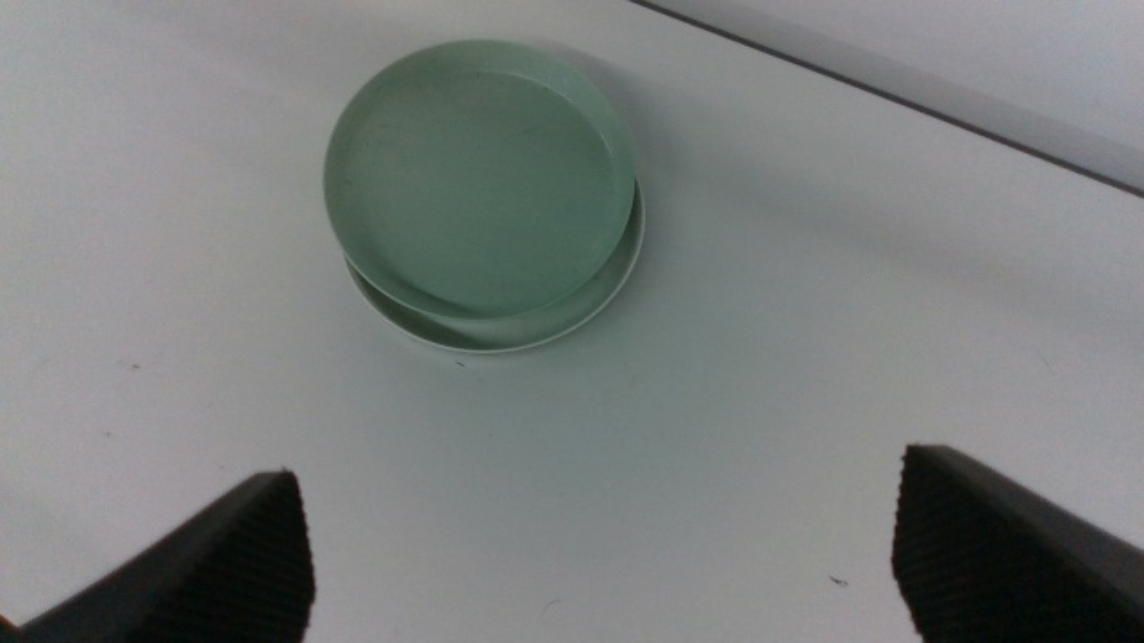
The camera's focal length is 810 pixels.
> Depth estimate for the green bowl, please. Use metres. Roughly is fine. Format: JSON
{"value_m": 0.52}
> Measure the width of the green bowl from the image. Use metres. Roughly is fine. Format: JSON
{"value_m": 0.19}
